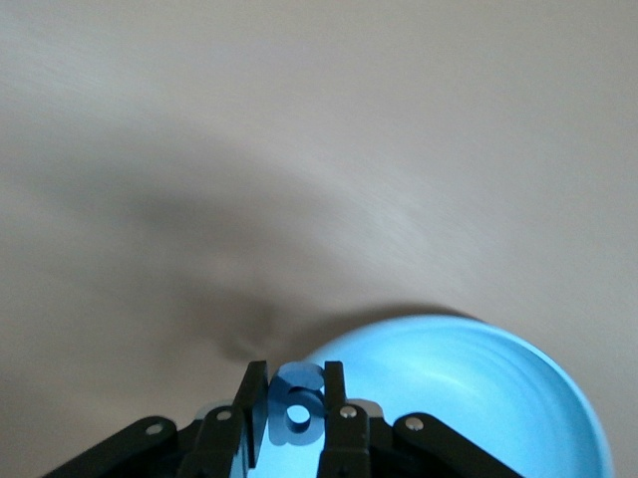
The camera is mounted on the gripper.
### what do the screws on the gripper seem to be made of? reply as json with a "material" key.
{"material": "metal"}

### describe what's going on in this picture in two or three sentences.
a black two-fingered gripper is holding a small blue piece with a round hole in it, shaped a bit like a letter or number. behind it is a round light blue dish on a pale greyish surface. there's a blurry shadow to the left of the dish.

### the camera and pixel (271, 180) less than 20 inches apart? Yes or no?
yes

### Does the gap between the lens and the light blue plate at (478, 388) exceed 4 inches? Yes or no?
yes

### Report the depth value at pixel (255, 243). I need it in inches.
about 8.4 inches

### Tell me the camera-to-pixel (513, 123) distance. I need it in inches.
about 8.5 inches

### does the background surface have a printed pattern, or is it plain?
plain, just some soft shadows

